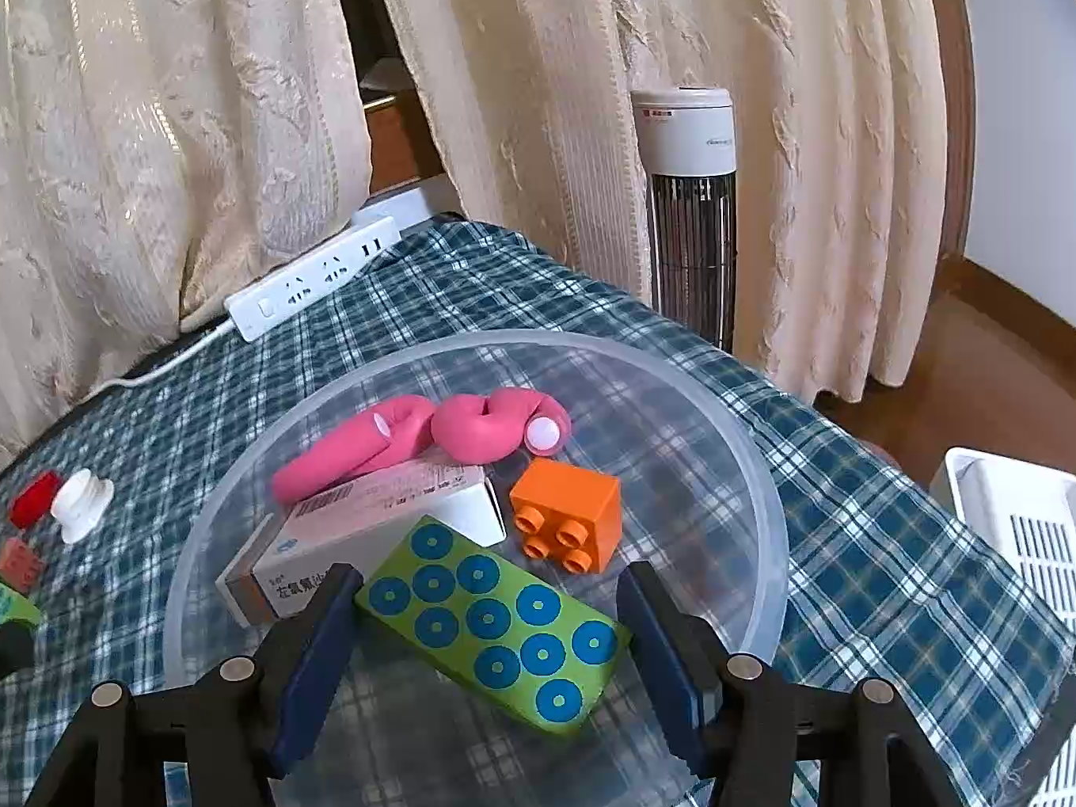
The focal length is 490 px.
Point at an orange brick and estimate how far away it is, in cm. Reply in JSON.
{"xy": [568, 513], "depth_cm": 14.9}
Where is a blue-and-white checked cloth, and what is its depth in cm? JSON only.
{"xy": [897, 591], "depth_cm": 12.0}
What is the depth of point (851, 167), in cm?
63.4
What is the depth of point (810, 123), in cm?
55.5
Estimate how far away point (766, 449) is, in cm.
18.2
